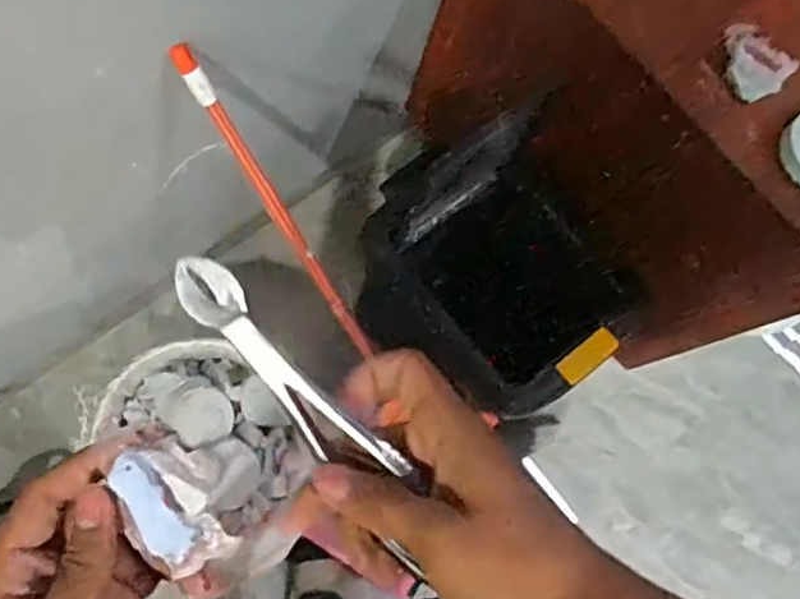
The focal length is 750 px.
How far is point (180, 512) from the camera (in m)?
0.310
